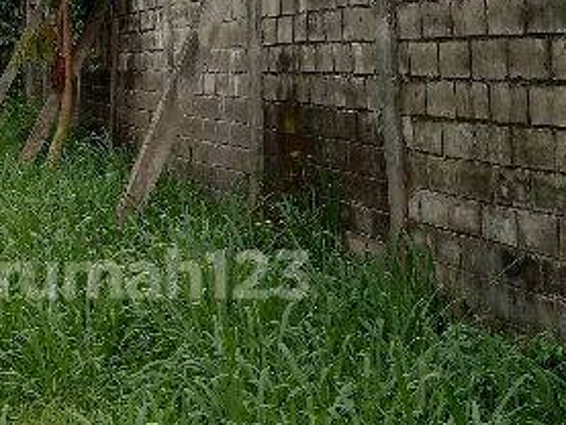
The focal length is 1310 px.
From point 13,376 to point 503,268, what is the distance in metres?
1.79

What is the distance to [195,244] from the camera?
19.0 ft

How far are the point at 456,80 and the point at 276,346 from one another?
4.35 feet

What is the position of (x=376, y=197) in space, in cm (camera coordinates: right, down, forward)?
(41, -7, 590)

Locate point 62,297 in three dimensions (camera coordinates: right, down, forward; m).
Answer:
(-0.88, 0.34, 5.15)

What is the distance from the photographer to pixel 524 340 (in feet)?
14.9

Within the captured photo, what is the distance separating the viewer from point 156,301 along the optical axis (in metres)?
5.11

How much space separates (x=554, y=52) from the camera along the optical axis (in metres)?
4.46

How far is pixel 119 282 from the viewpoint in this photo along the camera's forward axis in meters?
5.42

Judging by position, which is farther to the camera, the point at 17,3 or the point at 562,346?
the point at 17,3

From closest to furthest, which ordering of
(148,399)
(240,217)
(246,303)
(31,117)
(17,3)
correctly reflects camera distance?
(148,399)
(246,303)
(240,217)
(31,117)
(17,3)

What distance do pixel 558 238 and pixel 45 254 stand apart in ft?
8.01

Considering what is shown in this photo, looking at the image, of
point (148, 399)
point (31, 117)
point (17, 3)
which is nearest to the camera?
point (148, 399)

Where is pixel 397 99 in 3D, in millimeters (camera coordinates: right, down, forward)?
(475, -476, 5659)

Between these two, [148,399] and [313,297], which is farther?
[313,297]

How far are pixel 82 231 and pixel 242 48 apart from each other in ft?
5.98

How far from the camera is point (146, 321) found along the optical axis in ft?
16.4

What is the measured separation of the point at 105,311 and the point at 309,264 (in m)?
1.13

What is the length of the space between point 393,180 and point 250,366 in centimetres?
180

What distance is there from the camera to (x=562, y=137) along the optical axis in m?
4.45

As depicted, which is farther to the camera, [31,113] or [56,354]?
[31,113]

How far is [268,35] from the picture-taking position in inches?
285

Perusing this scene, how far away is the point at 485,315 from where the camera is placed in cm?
495
